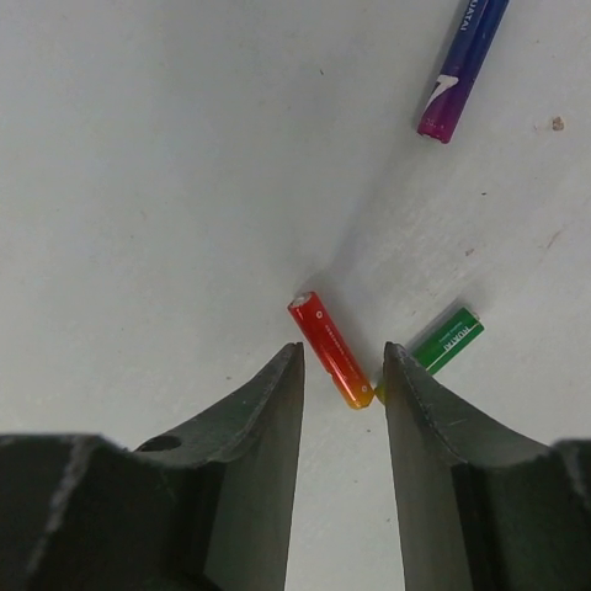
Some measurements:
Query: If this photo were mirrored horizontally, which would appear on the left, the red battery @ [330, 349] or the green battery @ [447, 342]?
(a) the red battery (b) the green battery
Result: b
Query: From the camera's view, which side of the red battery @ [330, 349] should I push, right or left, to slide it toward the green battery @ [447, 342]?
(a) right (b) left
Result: b
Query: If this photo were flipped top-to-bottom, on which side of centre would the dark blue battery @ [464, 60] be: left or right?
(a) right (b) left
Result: a
